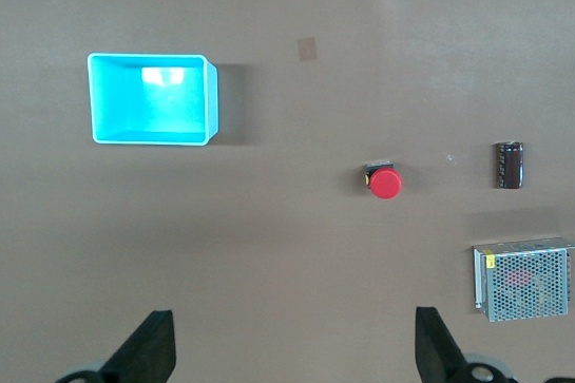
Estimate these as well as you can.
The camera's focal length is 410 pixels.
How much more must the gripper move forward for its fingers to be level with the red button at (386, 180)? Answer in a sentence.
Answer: The remaining forward travel before the fingers are even with the red button at (386, 180) is 34.0 cm.
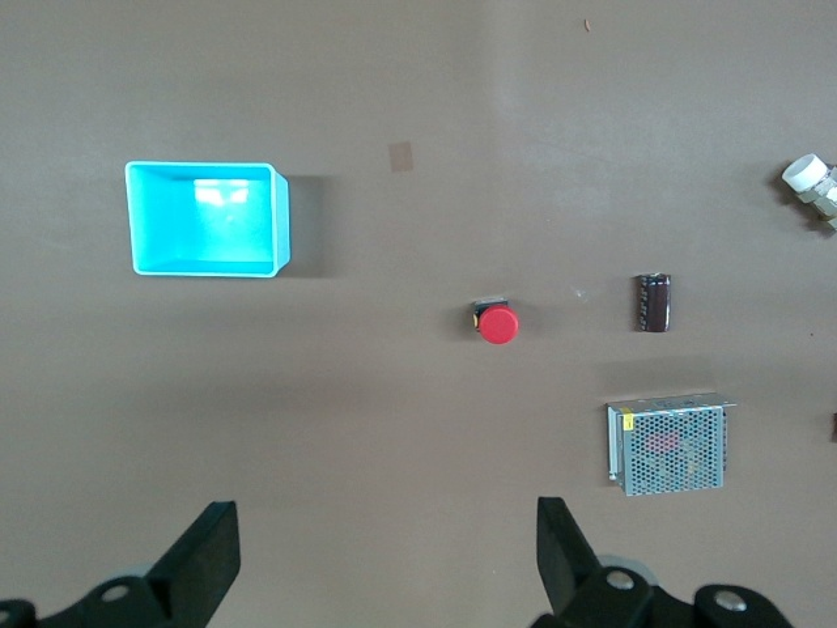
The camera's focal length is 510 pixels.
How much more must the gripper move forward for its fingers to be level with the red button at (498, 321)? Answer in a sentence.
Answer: The remaining forward travel before the fingers are even with the red button at (498, 321) is 33.9 cm.
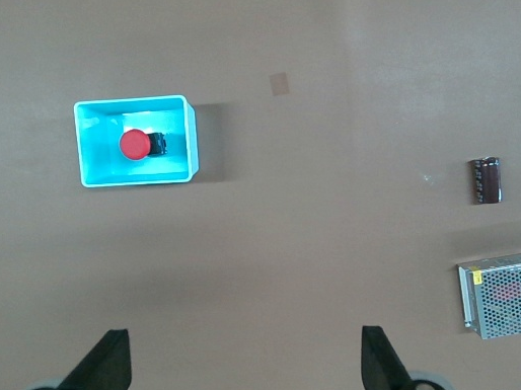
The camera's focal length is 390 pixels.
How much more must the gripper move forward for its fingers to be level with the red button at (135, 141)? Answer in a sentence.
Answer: The remaining forward travel before the fingers are even with the red button at (135, 141) is 32.9 cm.
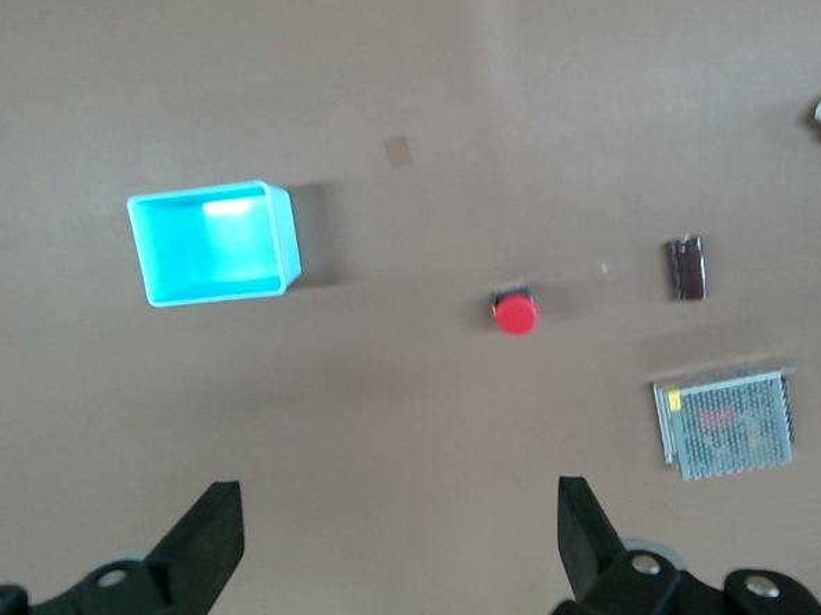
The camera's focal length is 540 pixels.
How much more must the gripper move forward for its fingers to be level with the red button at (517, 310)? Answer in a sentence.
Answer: The remaining forward travel before the fingers are even with the red button at (517, 310) is 33.8 cm.
